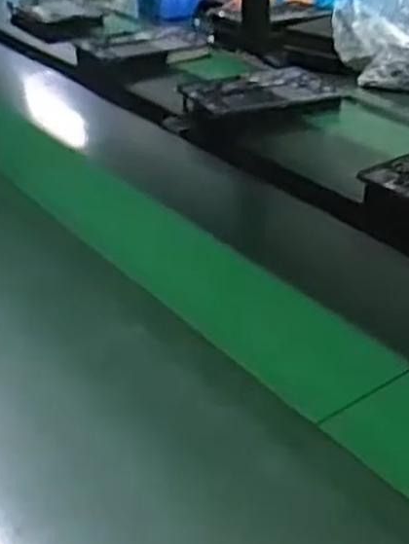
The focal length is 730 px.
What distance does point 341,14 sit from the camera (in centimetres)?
145.6

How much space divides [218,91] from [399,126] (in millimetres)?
325

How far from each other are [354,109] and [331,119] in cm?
4.5

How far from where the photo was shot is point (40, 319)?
82.0cm

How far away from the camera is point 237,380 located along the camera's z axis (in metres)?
0.68

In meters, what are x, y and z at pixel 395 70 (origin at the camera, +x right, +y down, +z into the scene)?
(0.357, -0.372, 1.384)

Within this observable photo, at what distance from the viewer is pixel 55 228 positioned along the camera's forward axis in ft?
3.18

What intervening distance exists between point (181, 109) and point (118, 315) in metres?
0.66

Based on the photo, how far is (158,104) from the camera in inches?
54.28

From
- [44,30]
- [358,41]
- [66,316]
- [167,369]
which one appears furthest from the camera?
[44,30]

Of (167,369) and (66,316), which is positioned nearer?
(167,369)

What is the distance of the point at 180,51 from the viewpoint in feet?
5.26

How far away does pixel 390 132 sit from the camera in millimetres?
1307

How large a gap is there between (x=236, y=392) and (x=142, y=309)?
17.2 cm

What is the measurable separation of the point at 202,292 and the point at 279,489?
293mm

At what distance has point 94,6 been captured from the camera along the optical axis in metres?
2.02

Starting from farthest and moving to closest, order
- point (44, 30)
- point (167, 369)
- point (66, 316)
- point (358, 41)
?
1. point (44, 30)
2. point (358, 41)
3. point (66, 316)
4. point (167, 369)

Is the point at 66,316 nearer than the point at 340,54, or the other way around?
the point at 66,316

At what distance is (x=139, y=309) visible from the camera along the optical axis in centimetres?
79.8

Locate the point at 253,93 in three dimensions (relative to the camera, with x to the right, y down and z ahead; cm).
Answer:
(8.8, -30.8, 131.5)

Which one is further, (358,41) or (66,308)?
(358,41)

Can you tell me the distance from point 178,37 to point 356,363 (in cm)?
114.0

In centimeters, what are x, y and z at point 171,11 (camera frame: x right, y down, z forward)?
(-7.5, -63.1, 187.5)
